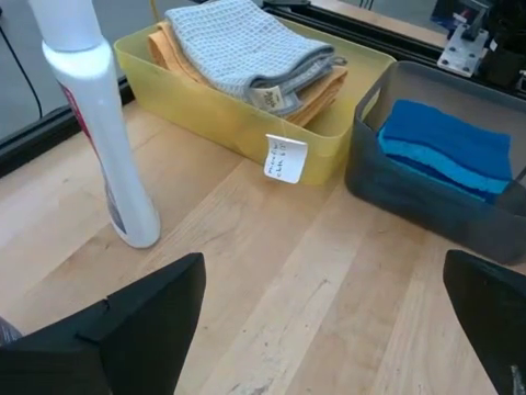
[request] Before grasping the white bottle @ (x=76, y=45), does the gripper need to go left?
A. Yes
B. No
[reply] A.
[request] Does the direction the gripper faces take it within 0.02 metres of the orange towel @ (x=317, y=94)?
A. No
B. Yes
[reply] A.
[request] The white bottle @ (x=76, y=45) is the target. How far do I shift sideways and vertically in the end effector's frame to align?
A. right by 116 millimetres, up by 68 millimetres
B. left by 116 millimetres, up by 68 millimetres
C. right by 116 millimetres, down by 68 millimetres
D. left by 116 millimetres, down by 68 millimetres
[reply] B.
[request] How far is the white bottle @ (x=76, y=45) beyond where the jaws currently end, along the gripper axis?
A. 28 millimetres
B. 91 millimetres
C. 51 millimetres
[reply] B.
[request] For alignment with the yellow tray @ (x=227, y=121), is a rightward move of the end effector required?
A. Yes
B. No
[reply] B.
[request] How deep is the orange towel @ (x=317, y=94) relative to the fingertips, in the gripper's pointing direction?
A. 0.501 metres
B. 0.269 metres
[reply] B.
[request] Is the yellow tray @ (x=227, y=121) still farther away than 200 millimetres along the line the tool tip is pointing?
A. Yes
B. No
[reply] A.
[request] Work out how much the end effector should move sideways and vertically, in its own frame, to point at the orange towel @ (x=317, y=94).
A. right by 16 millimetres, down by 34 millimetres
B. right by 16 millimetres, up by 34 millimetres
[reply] B.
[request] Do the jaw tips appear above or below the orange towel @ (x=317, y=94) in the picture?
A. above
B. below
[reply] B.
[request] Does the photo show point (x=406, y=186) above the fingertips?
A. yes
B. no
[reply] A.
